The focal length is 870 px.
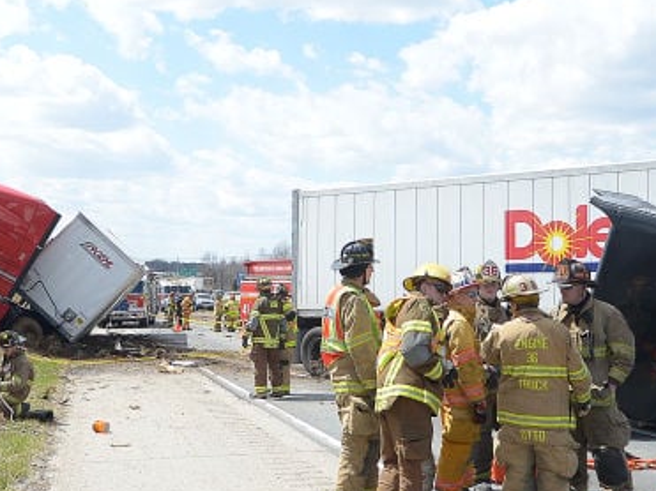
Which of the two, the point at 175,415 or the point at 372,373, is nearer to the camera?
the point at 372,373

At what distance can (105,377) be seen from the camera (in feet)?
51.7

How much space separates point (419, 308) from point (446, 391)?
2.59 feet

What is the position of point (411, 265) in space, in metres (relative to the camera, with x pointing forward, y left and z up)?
(14.22, -1.35, -0.33)

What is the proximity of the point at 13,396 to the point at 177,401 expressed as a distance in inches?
109

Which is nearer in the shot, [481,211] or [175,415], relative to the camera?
[175,415]

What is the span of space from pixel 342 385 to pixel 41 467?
10.4 feet

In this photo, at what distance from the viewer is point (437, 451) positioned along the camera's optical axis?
857 centimetres

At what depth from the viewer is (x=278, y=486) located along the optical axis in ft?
22.5

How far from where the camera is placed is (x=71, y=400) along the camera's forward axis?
487 inches

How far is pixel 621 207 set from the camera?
8.64 meters

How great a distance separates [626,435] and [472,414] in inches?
47.3

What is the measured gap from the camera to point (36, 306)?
1955cm

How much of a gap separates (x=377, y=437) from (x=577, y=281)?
1.92 metres

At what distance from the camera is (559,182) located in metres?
12.0

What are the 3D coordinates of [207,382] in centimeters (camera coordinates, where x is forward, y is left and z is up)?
(1514, 208, -237)

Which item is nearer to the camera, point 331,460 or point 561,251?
point 331,460

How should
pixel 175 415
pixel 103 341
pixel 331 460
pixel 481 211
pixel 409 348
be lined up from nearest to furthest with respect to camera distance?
pixel 409 348 < pixel 331 460 < pixel 175 415 < pixel 481 211 < pixel 103 341

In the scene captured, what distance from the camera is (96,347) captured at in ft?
69.2

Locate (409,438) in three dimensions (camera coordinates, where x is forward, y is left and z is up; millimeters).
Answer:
(5376, -497, -1184)

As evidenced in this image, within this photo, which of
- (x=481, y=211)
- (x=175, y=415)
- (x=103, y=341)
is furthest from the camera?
(x=103, y=341)

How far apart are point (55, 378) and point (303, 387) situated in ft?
14.0

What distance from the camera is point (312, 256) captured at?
16053mm
